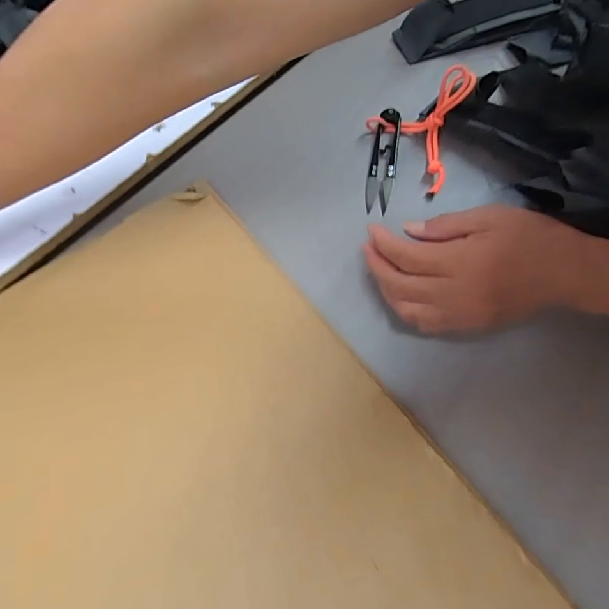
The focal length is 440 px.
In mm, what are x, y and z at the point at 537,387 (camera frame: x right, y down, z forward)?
(148, 52, 286)

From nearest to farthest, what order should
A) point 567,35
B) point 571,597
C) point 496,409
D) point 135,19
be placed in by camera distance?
point 135,19 → point 571,597 → point 496,409 → point 567,35

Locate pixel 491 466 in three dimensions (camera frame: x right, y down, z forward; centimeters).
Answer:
(11.1, 9.6, 26.9)

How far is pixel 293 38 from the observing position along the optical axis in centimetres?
18.7

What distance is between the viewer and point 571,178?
0.941ft

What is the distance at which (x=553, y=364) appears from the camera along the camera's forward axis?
0.948 feet

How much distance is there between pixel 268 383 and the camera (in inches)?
13.30

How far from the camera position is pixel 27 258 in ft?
1.022

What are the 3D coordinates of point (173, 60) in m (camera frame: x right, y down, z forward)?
(-0.058, -0.109, 0.188)

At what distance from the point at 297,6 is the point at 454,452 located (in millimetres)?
252

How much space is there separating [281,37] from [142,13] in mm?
59

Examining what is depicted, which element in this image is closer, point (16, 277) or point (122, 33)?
point (122, 33)

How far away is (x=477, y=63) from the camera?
412 mm

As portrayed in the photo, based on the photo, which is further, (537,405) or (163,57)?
(537,405)

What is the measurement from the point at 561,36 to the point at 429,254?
11.97 inches

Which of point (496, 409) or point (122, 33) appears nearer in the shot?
point (122, 33)

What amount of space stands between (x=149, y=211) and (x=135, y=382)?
136 mm

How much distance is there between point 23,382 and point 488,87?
1.400ft

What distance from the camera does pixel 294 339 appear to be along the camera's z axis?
336mm

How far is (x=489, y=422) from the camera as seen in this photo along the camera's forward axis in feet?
0.922

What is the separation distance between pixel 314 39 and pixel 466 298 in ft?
0.545

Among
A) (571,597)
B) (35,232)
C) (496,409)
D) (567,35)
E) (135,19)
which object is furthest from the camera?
(567,35)

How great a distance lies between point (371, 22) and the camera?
0.188 meters
